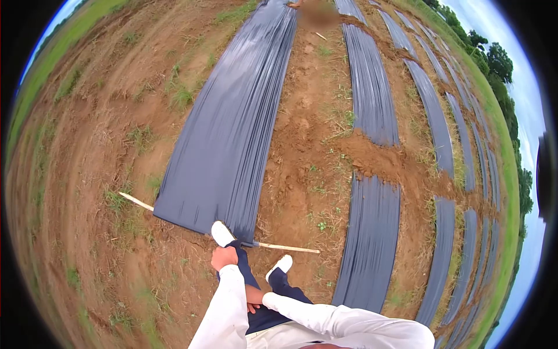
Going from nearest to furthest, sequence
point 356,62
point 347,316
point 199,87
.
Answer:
point 347,316 < point 199,87 < point 356,62

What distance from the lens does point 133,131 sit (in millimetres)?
1176

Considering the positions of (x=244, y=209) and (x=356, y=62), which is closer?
(x=244, y=209)

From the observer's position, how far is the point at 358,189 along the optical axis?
1.32 metres

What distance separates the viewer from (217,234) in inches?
40.63

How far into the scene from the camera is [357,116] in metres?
1.46

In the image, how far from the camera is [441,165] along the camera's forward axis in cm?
154.8

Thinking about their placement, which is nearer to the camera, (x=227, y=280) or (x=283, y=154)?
(x=227, y=280)

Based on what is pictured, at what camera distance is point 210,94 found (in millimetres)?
1201

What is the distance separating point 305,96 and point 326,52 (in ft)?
2.62

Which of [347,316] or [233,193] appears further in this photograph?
[233,193]

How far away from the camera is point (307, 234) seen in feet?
4.40

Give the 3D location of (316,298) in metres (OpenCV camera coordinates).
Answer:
(0.305, 0.982, 1.178)

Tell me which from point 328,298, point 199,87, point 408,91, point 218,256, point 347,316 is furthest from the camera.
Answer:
point 408,91

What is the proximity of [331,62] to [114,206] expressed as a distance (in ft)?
8.58

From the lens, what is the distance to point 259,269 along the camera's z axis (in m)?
1.22

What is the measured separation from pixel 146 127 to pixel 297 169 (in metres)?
1.40

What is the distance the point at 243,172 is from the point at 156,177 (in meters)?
0.71

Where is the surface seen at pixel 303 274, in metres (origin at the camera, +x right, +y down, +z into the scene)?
(0.196, 0.773, 1.262)

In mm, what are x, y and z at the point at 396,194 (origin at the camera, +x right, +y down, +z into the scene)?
(1085, 162, 1379)

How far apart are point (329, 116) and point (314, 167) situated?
0.54 meters

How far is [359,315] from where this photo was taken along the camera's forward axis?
0.31 metres

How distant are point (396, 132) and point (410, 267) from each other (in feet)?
4.92
